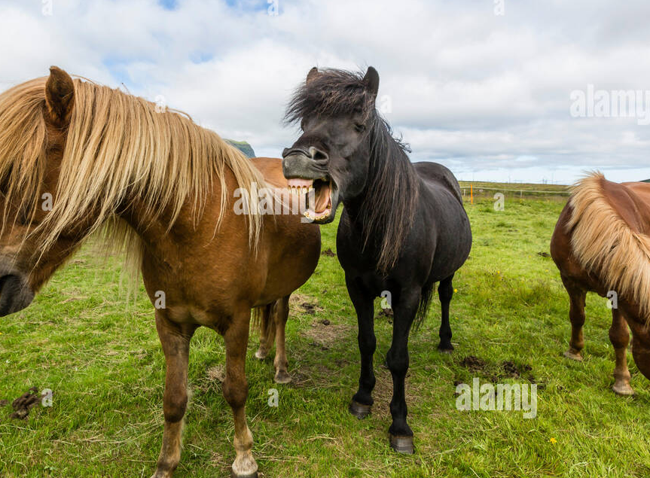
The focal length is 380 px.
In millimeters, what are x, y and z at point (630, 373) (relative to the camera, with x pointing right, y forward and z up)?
(3369, 4765, -1513)

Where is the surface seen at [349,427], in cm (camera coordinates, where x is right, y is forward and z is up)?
(20, 359, -176)

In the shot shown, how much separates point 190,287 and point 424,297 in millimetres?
2992

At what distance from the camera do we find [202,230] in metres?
2.32

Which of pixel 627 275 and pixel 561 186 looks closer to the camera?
pixel 627 275

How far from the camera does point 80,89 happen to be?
181 cm

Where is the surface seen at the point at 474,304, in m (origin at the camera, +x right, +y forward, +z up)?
(2.65, 7.33, -1.19)

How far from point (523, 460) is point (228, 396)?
2.37 metres

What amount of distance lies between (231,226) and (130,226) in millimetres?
683

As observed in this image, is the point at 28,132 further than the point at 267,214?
No

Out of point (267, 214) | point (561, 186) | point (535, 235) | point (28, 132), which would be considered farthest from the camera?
point (561, 186)

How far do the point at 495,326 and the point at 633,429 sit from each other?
8.55 feet

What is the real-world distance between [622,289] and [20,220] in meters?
4.76

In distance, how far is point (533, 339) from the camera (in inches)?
228

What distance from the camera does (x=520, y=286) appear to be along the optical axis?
8.06 m

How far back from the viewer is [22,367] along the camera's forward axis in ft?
12.7

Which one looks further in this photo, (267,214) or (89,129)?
(267,214)

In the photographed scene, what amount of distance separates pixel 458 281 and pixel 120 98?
787cm

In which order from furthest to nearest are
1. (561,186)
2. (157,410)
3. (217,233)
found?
(561,186), (157,410), (217,233)

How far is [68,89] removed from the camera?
1.71m

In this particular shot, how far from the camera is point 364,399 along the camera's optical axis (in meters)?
3.83

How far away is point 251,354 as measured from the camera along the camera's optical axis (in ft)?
16.0

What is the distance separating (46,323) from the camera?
5080mm
